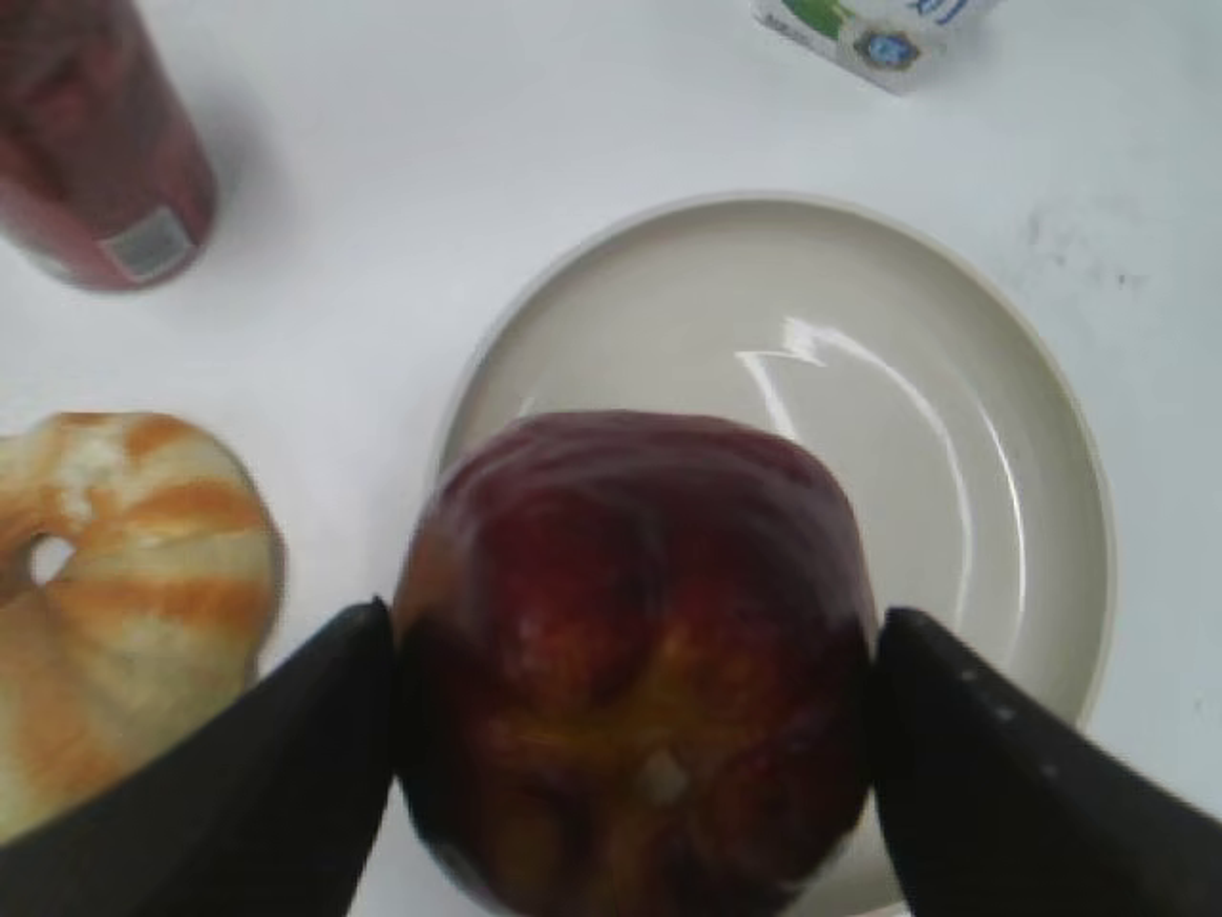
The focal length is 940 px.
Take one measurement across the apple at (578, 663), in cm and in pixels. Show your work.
Physical span ≈ 5.5 cm
Edge pixels: (401, 663), (869, 663)
Span in pixels = 869 - 401 = 468 px
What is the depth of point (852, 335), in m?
0.301
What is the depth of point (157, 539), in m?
0.224
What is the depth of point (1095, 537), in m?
0.291
